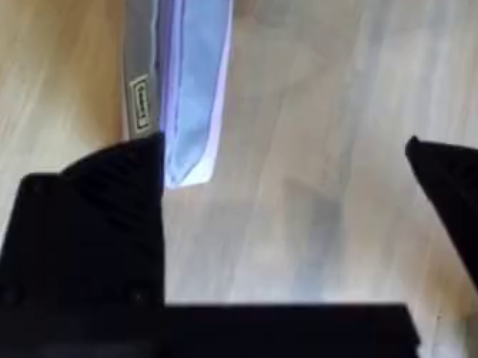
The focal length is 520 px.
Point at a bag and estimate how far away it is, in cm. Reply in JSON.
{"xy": [179, 0], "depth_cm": 35.1}
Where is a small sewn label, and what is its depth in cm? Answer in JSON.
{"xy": [140, 83], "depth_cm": 37.3}
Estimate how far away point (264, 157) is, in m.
0.425
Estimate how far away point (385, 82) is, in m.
0.438
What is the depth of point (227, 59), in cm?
41.7
